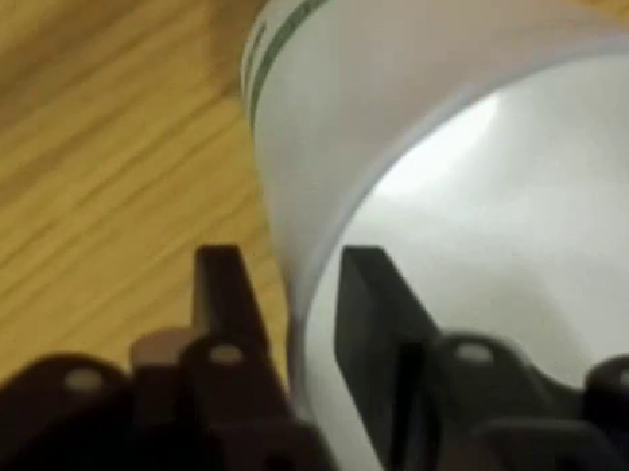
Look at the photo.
At which pixel can you see the tabletop, and how far away, in millimeters? If something is missing from the image, reply "unknown". Answer: <47, 162>, 236 mm
How far off is the white cup located at <587, 190> from whoever took this picture? Roughly is fine. If something is missing from the image, reply "unknown". Answer: Somewhere near 224 mm.
